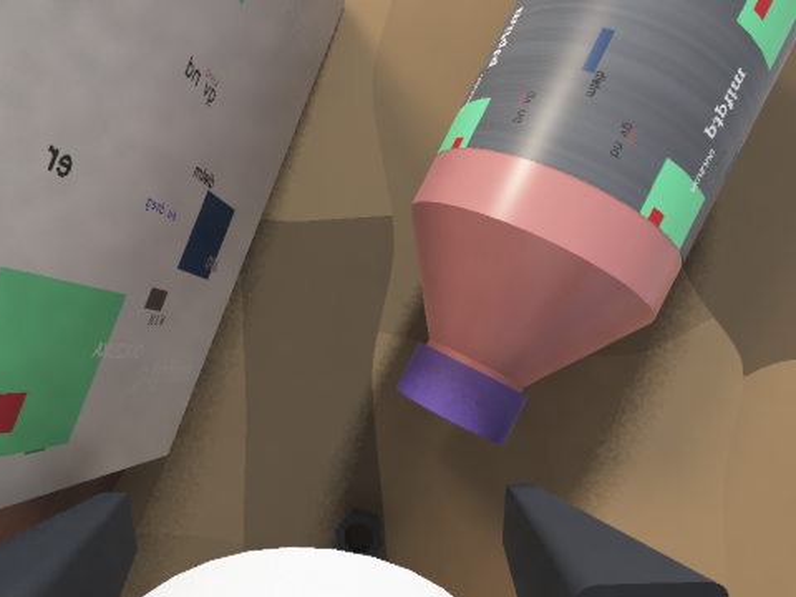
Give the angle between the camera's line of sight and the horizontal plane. 83°
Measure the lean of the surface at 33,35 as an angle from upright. 0°
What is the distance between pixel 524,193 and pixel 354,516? 11 centimeters
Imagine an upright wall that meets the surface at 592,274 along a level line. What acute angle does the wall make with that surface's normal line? 39°
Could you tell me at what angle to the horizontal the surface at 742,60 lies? 37°
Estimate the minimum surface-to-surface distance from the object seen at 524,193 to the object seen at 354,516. 4 centimeters
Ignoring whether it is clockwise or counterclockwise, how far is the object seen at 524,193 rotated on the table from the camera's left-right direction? 63°
